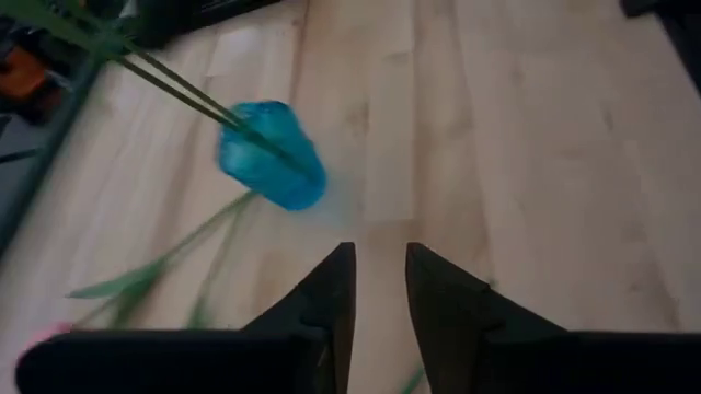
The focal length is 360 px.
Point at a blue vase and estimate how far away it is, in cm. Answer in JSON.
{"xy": [292, 187], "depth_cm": 28.7}
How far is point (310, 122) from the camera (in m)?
0.364
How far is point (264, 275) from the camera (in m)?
0.298
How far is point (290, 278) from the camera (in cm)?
28.7
